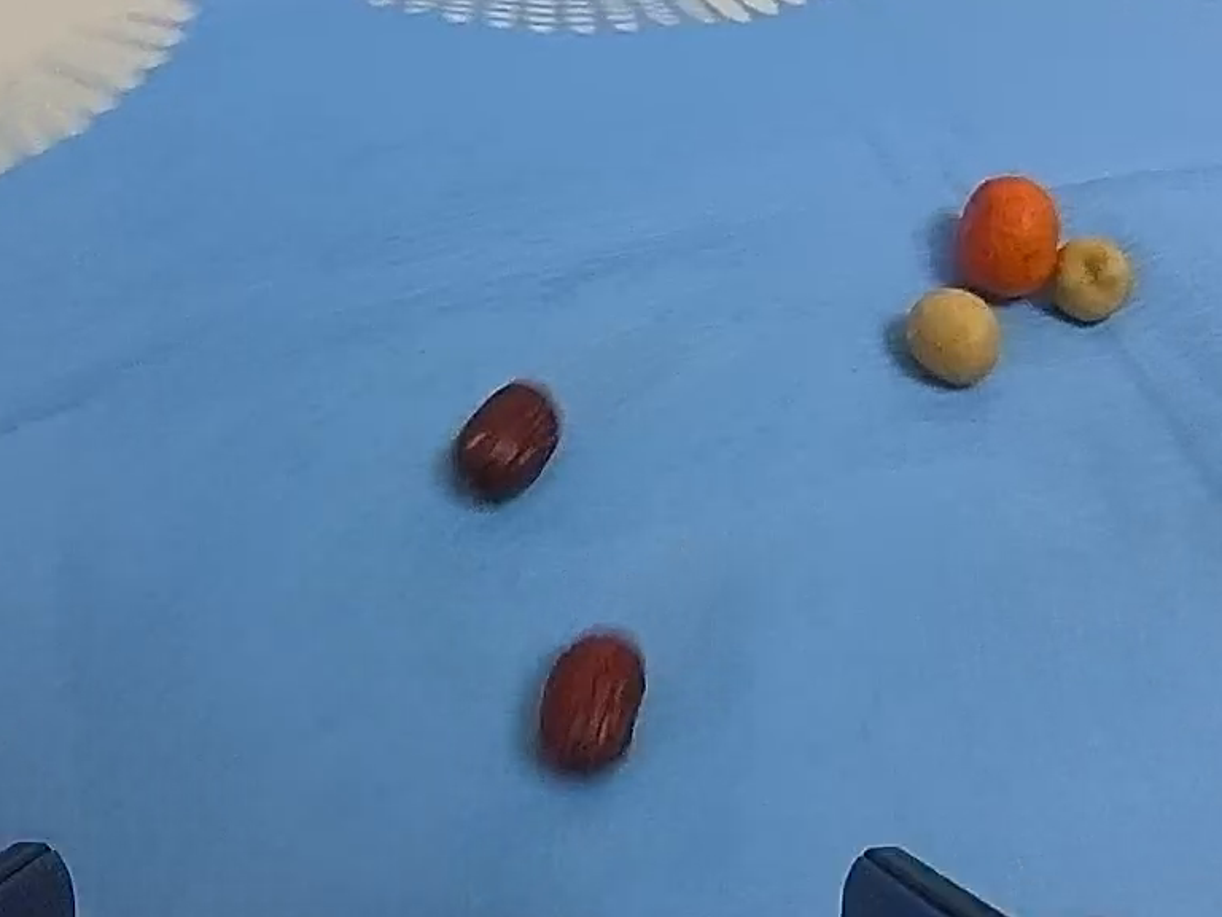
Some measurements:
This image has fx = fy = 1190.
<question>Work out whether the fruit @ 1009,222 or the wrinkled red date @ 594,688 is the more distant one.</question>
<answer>The fruit, by depth.</answer>
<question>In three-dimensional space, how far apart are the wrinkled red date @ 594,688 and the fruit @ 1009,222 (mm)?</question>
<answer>approx 194 mm</answer>
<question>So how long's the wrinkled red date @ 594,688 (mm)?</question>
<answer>32 mm end to end.</answer>
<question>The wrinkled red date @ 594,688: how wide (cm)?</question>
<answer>The wrinkled red date @ 594,688: about 2.1 cm.</answer>
